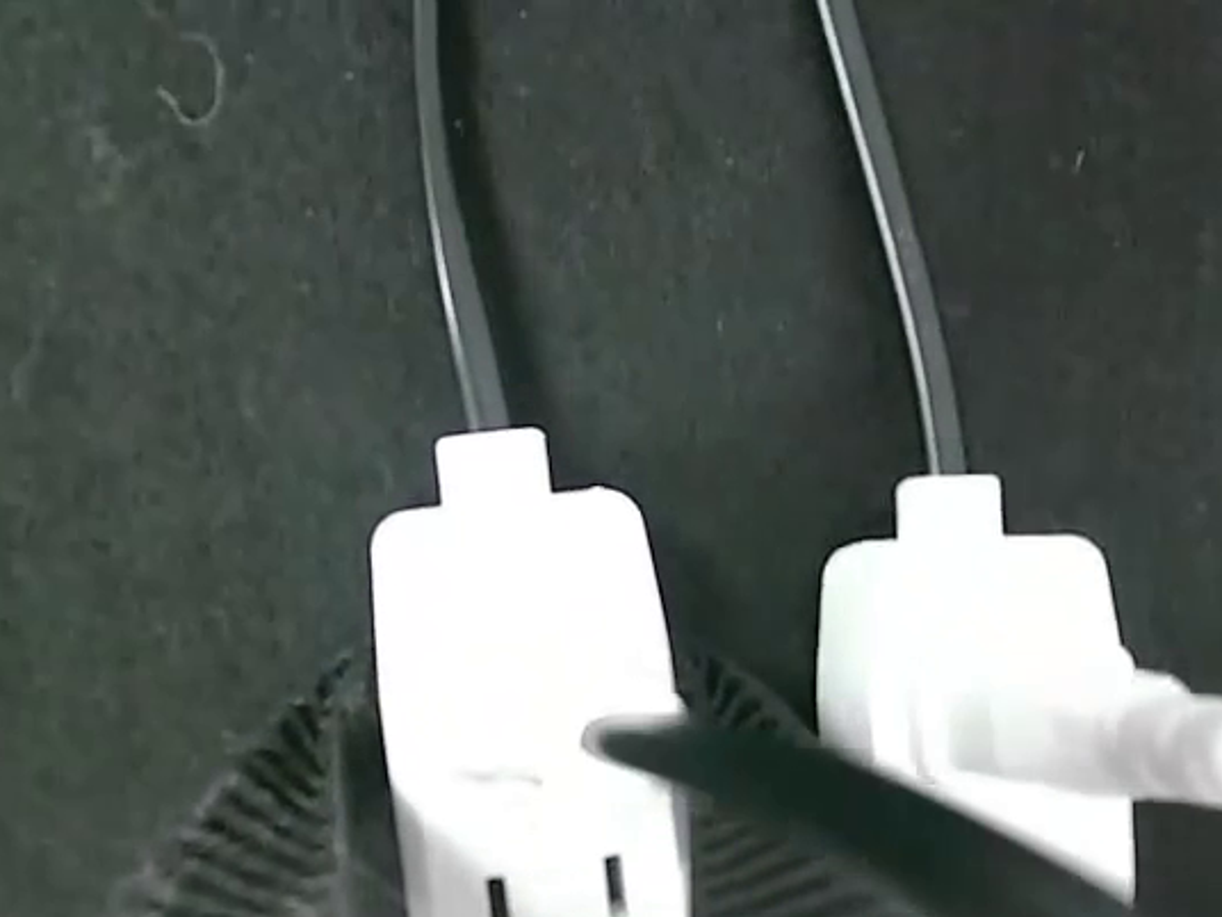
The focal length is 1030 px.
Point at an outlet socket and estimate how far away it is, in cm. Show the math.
Position in the image: (527, 788)
Edge pixels: (382, 730), (676, 689)
Apparent size = √((676 − 382)² + (730 − 689)²) = 297 px
True size ≈ 2.8 cm
Distance from the camera = focal length × true size / apparent size = 1030 × 2.8 / 297 = 9.7 cm
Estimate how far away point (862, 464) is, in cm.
12.3
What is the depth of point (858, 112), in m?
0.121
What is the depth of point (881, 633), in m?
0.109
